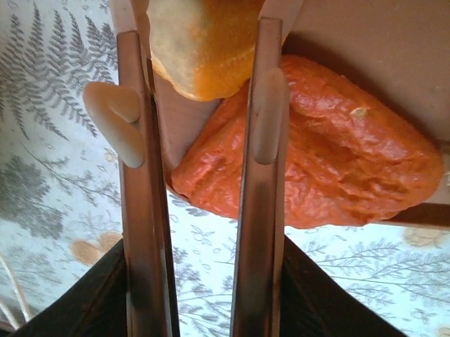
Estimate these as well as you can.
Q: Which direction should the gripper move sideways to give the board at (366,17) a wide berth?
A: left
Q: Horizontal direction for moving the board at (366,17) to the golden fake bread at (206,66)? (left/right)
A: left
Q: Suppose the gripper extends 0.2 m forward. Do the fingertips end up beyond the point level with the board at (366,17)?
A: yes
